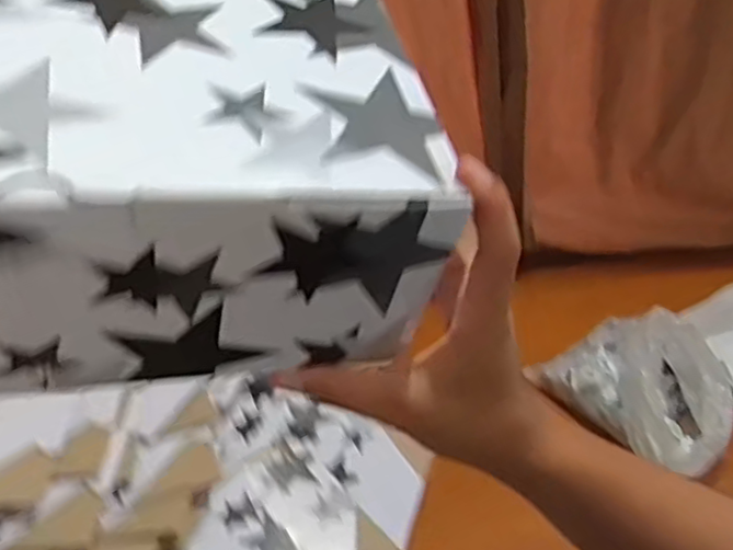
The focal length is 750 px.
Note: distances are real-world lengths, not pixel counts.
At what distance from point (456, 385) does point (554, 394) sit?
2.143ft

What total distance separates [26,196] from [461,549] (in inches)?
25.45

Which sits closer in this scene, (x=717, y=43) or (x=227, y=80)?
(x=227, y=80)

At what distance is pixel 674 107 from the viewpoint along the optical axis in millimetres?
1025

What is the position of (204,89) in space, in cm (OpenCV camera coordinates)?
(-5.7, -6.6, 27.2)

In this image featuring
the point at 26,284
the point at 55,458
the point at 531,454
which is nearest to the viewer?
the point at 26,284

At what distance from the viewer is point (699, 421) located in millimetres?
826

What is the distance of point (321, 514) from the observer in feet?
2.639

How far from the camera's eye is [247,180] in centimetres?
24.3

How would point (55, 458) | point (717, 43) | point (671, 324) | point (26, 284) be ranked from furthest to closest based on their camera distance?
1. point (717, 43)
2. point (671, 324)
3. point (55, 458)
4. point (26, 284)

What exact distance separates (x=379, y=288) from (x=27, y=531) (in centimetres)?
57.7

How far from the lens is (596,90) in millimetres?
1028

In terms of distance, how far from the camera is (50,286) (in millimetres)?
248

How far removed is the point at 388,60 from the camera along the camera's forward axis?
1.006 feet

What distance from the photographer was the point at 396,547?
785mm

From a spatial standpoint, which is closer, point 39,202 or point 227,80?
point 39,202

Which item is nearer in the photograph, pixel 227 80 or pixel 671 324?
pixel 227 80

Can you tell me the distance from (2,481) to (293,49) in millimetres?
602

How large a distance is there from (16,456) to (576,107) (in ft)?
2.683

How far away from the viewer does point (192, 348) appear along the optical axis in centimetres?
29.7

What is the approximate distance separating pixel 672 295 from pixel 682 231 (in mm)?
107

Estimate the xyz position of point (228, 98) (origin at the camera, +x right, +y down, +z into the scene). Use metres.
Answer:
(-0.049, -0.063, 0.270)

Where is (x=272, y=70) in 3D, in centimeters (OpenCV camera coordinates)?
(-3.5, -7.8, 28.8)
